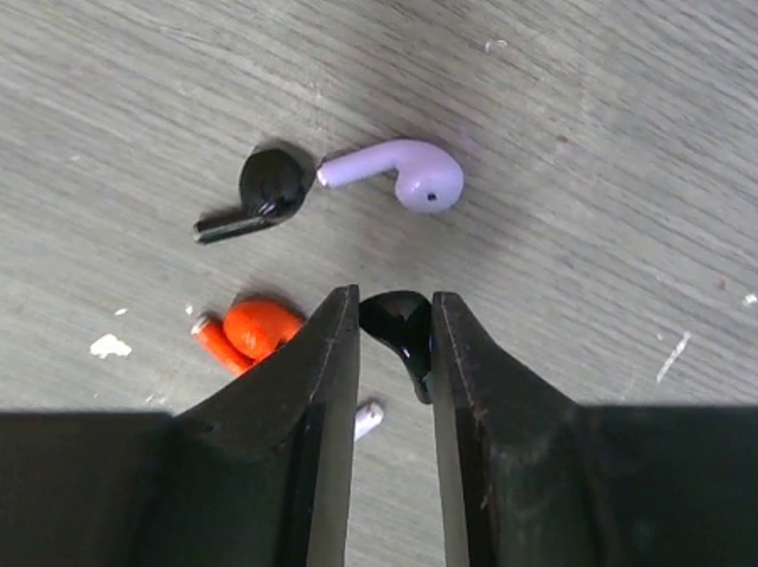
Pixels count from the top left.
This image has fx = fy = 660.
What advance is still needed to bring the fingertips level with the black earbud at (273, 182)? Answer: It's 22 mm.
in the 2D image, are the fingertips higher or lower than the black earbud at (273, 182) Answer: The fingertips are lower in the 2D image.
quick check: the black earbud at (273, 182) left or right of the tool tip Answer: Left, as far as I can tell.
